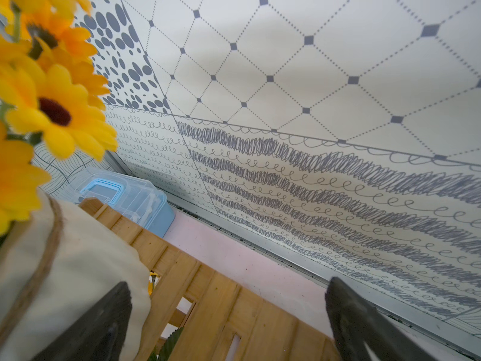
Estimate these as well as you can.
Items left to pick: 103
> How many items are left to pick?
103 items
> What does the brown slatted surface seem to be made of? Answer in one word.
Wood
> How would you describe where the spot near 220,297 is, relative to the fingers, on all three gripper axes?
0.3 centimeters left; 2.4 centimeters down; 1.4 centimeters forward
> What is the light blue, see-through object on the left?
It is a plastic storage container.
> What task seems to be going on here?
Possibly picking up something from the slatted surface
